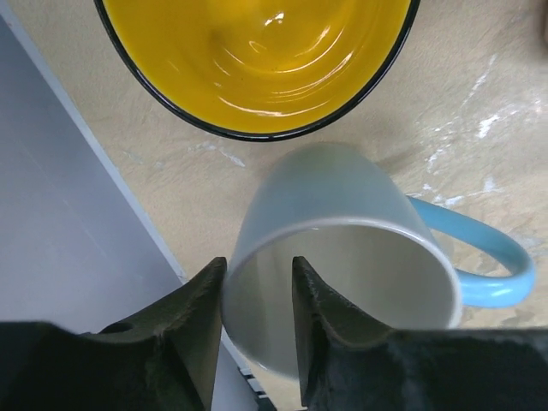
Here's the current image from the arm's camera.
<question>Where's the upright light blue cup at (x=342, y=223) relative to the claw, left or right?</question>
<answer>right</answer>
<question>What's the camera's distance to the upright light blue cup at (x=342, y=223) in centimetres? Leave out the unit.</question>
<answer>9.6</answer>
